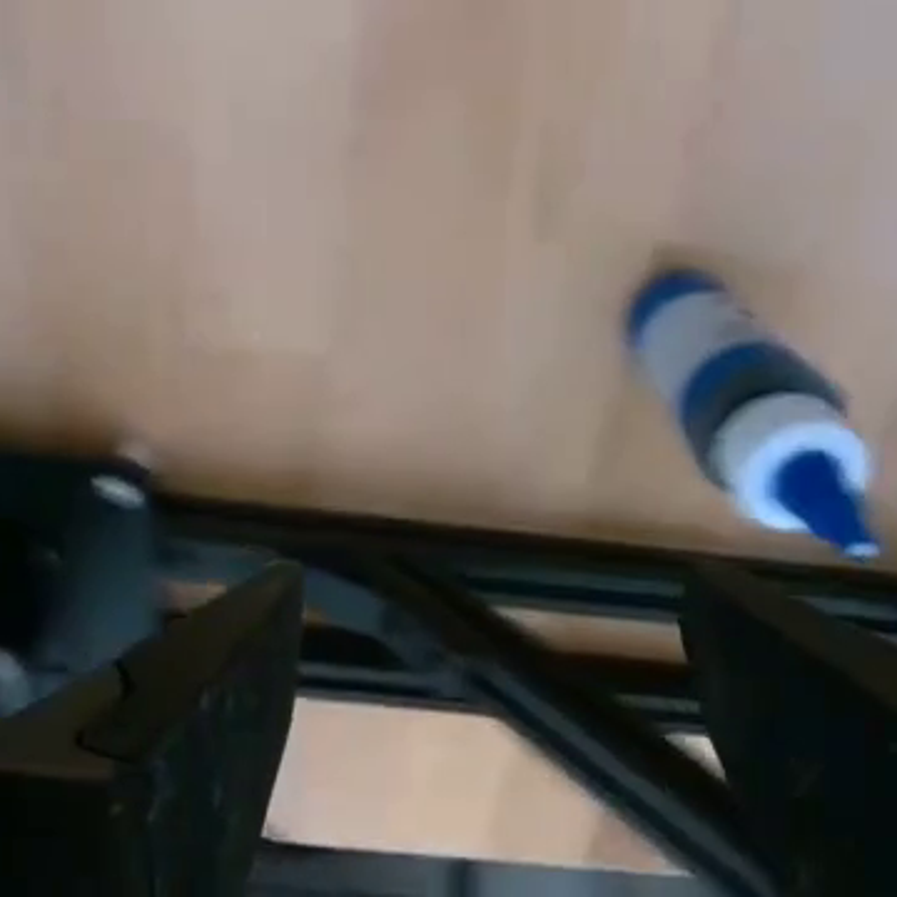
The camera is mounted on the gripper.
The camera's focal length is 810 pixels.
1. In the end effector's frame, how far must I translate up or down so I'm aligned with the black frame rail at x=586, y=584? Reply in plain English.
Go 8.0 cm down.
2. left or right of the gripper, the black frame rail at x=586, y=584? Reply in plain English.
It's right for the black frame rail at x=586, y=584.
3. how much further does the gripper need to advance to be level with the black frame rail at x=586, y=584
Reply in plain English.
14.8 cm or so.
